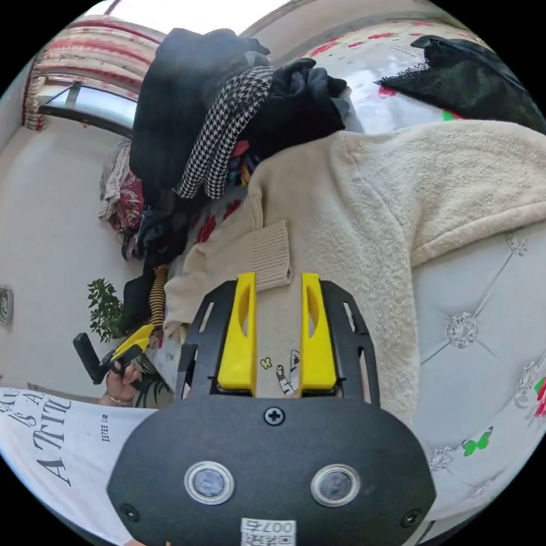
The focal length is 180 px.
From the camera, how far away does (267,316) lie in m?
0.309

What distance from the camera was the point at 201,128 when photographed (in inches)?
12.61

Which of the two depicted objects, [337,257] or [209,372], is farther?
[337,257]

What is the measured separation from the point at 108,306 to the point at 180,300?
118.2 centimetres

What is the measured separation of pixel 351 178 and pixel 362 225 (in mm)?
101

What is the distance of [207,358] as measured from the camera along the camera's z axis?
0.065m

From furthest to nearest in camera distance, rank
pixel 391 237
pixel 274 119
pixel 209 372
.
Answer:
pixel 274 119 → pixel 391 237 → pixel 209 372

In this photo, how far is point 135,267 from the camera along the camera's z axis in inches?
65.53

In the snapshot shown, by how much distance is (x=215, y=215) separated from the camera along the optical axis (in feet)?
2.373

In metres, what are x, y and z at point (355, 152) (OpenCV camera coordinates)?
(0.158, -0.229, 0.276)

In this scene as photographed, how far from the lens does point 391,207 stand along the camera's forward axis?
22.0cm

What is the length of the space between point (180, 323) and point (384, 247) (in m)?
0.605

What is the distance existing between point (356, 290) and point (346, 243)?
0.234 feet

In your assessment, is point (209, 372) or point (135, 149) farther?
point (135, 149)

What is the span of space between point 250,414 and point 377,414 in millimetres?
41

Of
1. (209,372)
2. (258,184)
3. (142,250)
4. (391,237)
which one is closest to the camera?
(209,372)

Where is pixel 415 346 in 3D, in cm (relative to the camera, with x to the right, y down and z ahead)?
(18.0, 9.1, 17.2)

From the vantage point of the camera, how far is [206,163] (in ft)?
1.298

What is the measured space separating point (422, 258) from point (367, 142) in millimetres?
250

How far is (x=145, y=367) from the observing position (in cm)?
148.5

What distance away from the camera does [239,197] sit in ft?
1.989

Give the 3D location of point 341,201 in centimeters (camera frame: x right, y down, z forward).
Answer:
(11.6, -12.2, 27.8)

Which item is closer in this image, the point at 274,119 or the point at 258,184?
the point at 274,119
